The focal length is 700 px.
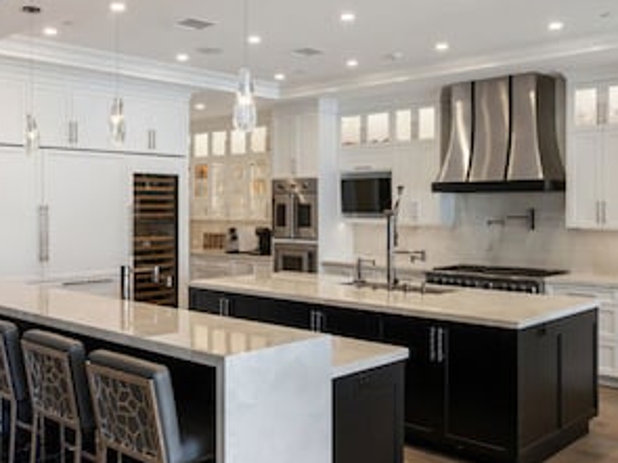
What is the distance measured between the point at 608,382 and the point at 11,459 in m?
4.68

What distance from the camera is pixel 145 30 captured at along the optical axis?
5167mm

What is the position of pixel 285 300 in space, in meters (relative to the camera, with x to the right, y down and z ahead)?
(-0.17, 0.48, 5.01)

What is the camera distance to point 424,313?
163 inches

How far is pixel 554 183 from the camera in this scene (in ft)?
20.9

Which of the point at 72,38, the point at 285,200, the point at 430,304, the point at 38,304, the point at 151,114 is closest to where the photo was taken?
the point at 38,304

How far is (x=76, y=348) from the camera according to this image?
2833mm

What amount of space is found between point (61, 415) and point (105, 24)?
3.05 meters

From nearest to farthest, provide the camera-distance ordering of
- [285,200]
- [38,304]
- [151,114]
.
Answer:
1. [38,304]
2. [151,114]
3. [285,200]

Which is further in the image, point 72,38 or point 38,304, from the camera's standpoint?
point 72,38

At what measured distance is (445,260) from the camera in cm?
758

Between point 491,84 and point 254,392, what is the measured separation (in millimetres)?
4916

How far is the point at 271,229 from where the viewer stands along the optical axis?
8.84 m

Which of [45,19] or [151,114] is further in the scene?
[151,114]

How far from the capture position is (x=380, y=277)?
24.0 ft

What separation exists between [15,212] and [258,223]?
3855 mm

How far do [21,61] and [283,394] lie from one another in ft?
14.1

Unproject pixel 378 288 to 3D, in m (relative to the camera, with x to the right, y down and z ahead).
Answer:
(0.49, 0.39, 5.07)

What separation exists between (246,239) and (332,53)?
4149 millimetres

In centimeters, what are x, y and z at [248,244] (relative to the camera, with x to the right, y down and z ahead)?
(-84, 16, 971)

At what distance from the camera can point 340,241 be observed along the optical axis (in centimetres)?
818

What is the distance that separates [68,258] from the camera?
20.5ft

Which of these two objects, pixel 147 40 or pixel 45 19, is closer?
pixel 45 19
